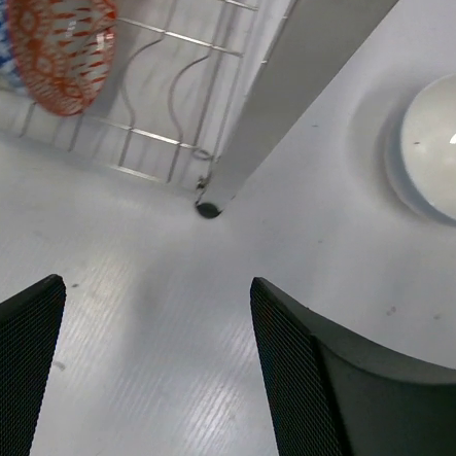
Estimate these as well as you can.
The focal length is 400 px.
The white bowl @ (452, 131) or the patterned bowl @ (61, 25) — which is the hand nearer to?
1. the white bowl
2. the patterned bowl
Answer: 2. the patterned bowl
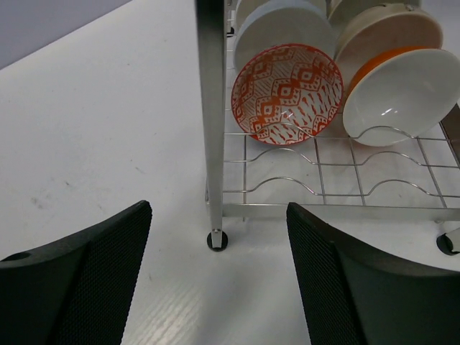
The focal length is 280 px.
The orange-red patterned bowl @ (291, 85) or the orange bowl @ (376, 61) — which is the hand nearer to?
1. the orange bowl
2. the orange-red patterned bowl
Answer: 2. the orange-red patterned bowl
